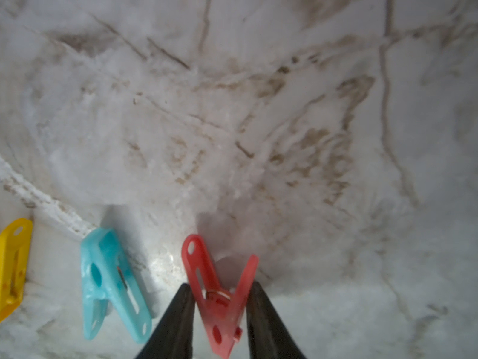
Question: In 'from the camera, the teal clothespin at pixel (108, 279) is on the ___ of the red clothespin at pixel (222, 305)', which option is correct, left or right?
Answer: left

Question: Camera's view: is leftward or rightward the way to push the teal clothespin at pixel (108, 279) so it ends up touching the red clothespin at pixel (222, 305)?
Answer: rightward

